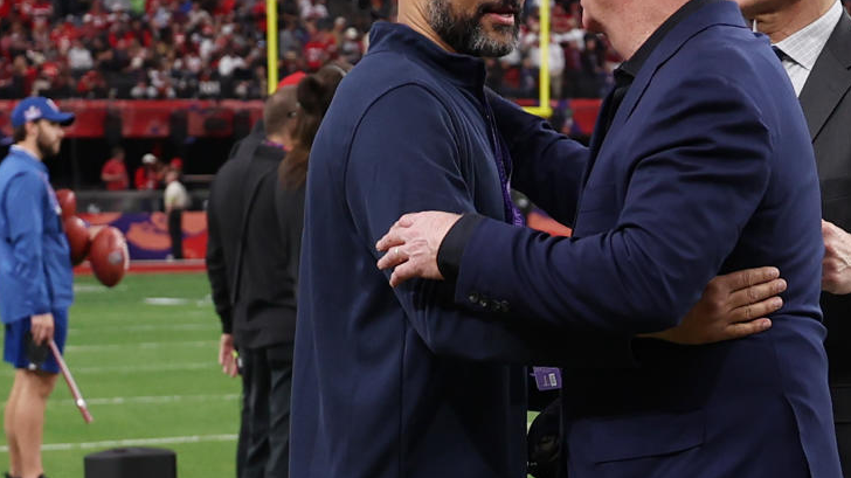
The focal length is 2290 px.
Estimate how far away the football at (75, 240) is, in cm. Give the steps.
Endpoints: (72, 214), (84, 262)
Physical size ~ 28.8 cm
Size in pixels = sqrt((84 - 72)**2 + (262 - 214)**2) = 49 px
Depth = focal length * physical size / size in pixels = 2290 * 28.8 / 49 = 1346.0 cm
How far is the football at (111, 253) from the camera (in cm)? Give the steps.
Endpoints: (109, 225), (109, 288)
Physical size ~ 38.4 cm
Size in pixels = 288 - 225 = 63 px
Depth = focal length * physical size / size in pixels = 2290 * 38.4 / 63 = 1395.8 cm
